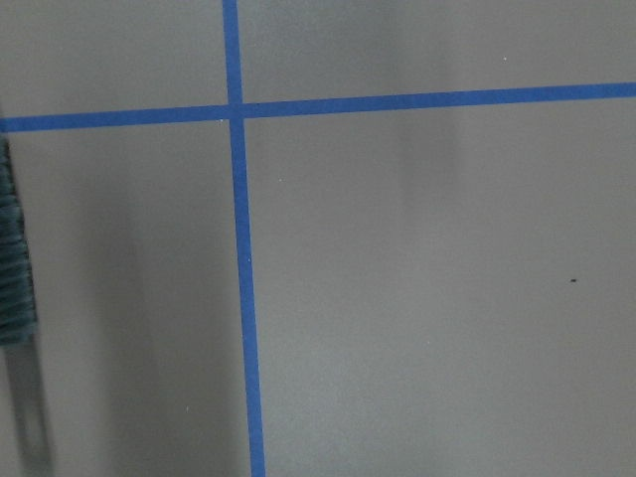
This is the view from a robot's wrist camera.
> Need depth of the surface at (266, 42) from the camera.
30.9 centimeters
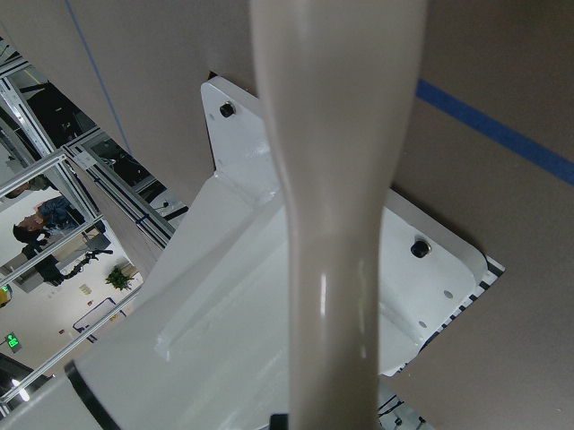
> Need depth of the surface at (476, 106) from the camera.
19.2 centimeters
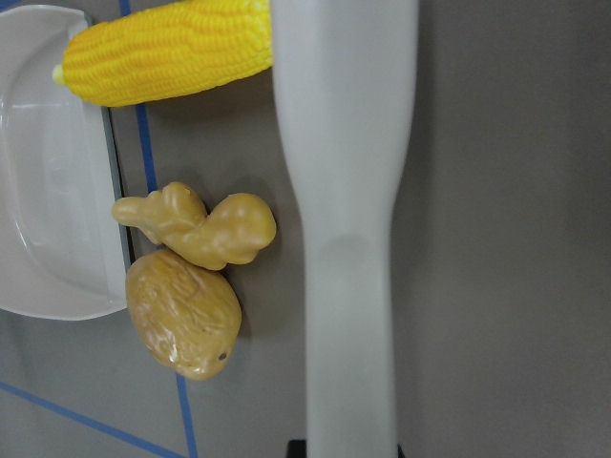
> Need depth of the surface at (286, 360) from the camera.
29.3 centimeters
